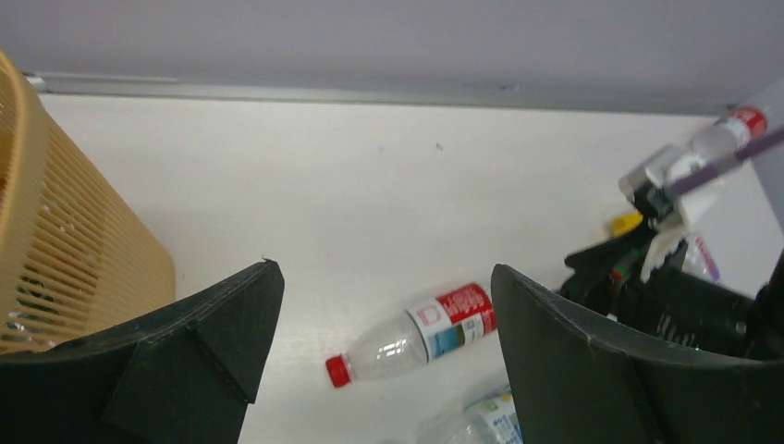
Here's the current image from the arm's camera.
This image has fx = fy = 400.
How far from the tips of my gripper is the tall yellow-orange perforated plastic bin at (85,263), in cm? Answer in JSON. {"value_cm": 20.8}
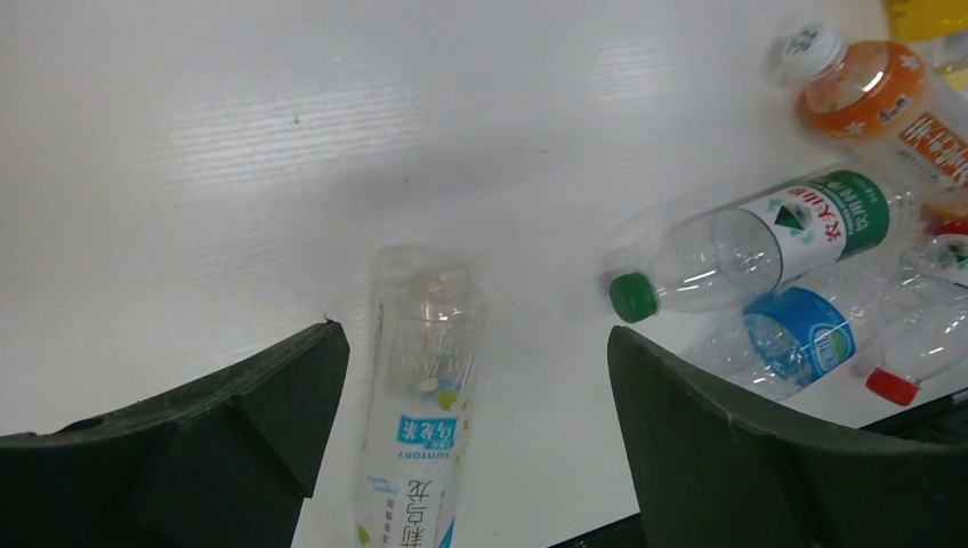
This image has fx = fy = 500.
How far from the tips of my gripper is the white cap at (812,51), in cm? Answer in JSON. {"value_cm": 30.8}
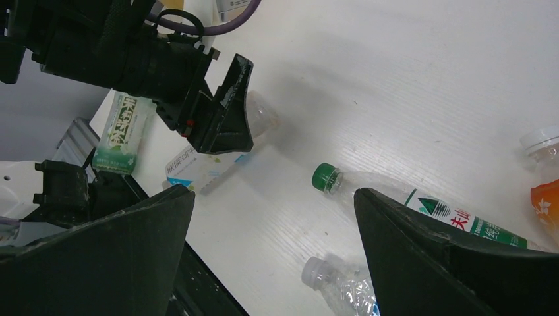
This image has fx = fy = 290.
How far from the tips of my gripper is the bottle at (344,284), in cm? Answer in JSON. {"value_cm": 19.6}
